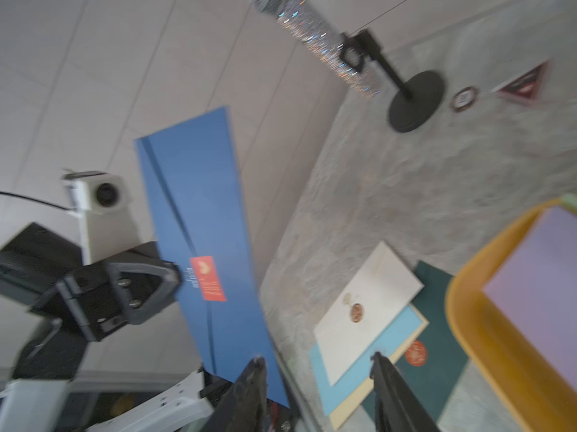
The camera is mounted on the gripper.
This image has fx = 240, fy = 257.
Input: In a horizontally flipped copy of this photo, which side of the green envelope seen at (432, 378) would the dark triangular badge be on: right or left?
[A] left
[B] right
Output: [A] left
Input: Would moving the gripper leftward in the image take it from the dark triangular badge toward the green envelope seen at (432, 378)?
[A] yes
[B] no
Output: [A] yes
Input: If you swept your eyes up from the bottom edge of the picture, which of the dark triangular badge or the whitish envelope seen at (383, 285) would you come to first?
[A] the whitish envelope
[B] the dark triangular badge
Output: [A] the whitish envelope
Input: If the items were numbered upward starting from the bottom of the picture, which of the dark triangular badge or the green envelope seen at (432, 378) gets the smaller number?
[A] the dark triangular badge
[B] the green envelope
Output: [B] the green envelope
